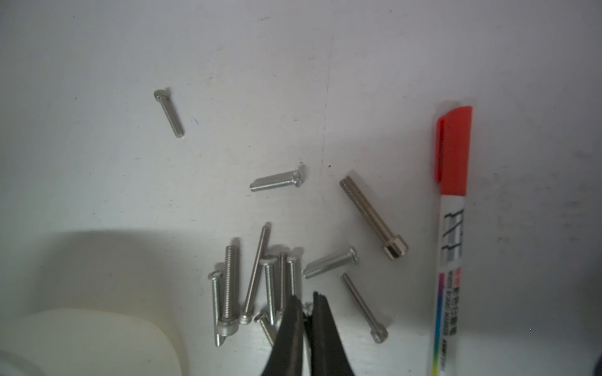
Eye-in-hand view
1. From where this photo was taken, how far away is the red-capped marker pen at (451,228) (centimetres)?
I'd estimate 10.5 centimetres.
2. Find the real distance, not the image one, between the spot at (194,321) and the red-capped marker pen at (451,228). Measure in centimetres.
That's roughly 16.4 centimetres.
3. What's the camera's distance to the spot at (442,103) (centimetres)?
11.6 centimetres.
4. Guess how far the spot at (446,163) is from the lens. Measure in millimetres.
107 millimetres, roughly.
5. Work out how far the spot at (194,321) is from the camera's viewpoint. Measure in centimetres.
Estimated at 14.1 centimetres.
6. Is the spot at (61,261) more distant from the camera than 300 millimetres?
no
